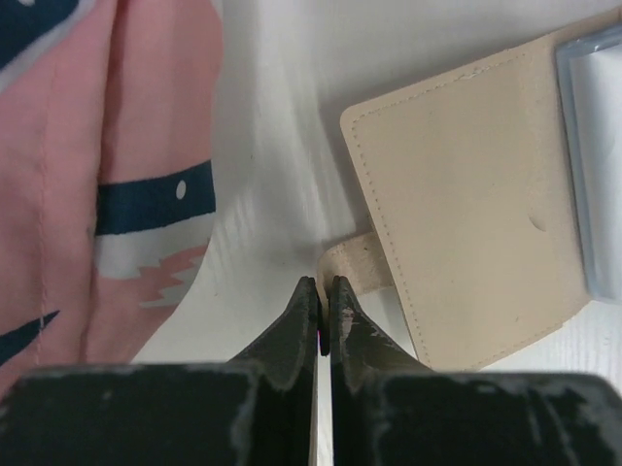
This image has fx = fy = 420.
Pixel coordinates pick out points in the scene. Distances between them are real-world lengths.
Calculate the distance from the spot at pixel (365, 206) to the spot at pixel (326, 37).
~5.7 cm
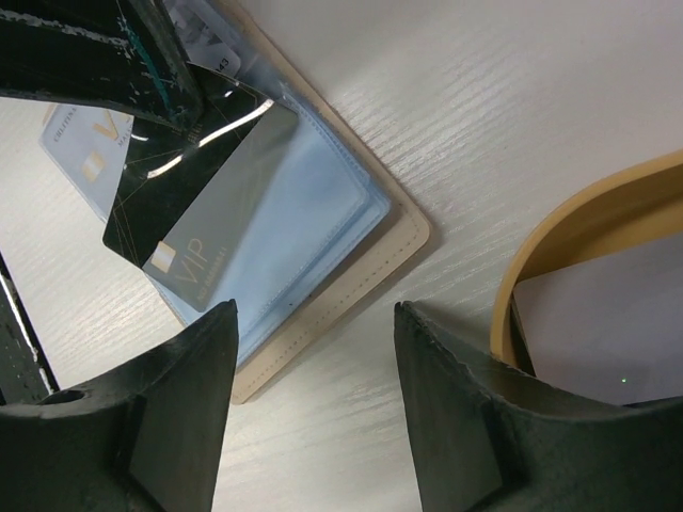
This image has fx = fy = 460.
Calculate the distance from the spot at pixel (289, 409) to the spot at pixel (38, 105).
~18.1 cm
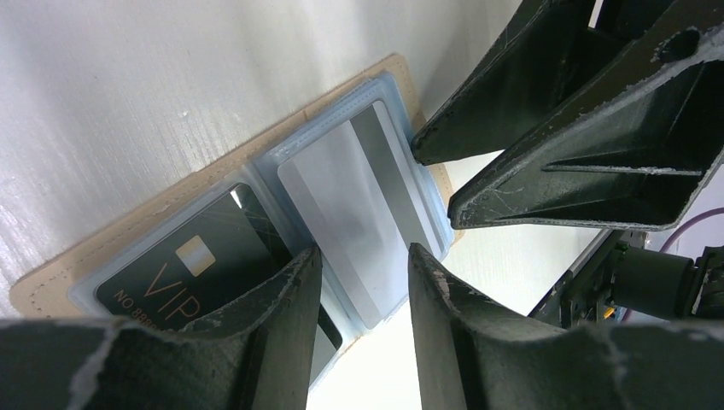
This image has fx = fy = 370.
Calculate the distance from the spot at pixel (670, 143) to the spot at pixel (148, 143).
~17.2 cm
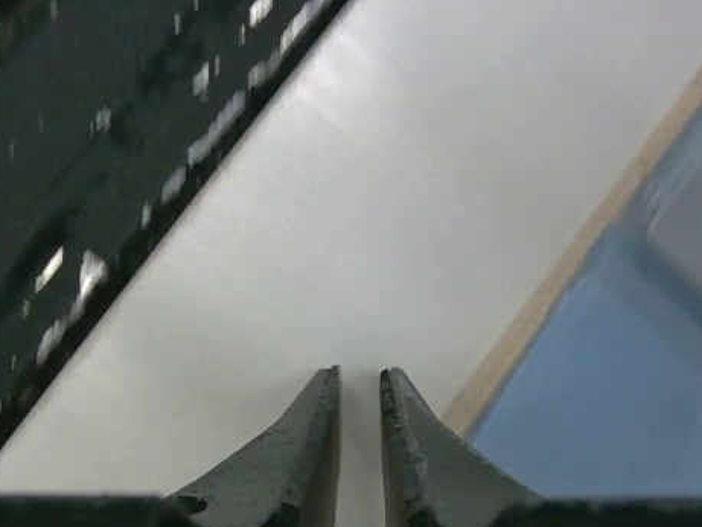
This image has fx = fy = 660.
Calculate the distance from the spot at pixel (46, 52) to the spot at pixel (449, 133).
~8.6 cm
